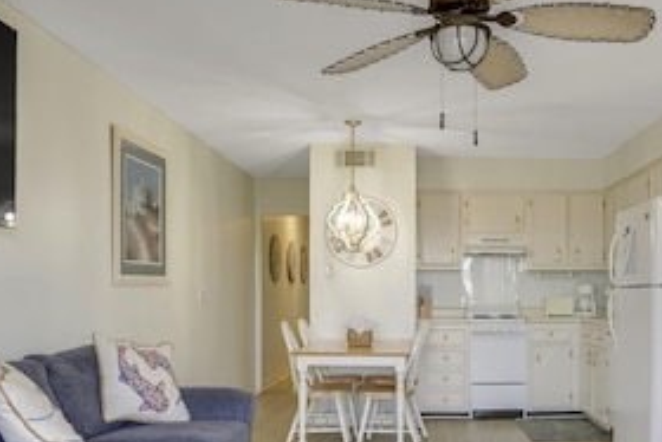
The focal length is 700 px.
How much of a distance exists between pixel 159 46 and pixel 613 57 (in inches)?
93.4

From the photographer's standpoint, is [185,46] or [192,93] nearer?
[185,46]

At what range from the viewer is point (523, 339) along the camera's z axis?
6102 mm

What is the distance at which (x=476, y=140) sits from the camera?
5537 millimetres

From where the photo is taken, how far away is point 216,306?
6200mm

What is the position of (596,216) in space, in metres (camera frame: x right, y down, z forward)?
(2.60, -0.04, 6.53)

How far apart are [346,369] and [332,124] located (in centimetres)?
194

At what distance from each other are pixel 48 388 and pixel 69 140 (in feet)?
4.43

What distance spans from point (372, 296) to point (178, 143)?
195cm

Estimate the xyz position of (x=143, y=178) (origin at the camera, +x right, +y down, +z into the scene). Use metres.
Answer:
(-1.16, -0.25, 4.71)

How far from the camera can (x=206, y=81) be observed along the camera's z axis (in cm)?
436

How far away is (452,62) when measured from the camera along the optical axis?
253 centimetres

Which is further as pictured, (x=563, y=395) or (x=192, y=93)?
(x=563, y=395)

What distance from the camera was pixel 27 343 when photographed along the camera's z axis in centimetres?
342

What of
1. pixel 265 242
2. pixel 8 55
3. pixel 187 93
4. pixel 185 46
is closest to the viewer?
pixel 8 55

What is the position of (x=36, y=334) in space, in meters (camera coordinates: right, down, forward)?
(-1.37, 0.56, 3.50)

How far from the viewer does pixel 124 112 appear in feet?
14.8

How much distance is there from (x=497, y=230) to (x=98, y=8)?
4255mm

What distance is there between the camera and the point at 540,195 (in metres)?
6.58

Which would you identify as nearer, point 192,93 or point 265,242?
point 192,93

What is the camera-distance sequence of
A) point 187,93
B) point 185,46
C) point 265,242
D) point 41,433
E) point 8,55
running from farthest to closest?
point 265,242
point 187,93
point 185,46
point 8,55
point 41,433

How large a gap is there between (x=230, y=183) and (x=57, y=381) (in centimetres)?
374

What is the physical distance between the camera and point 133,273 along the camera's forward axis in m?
4.52
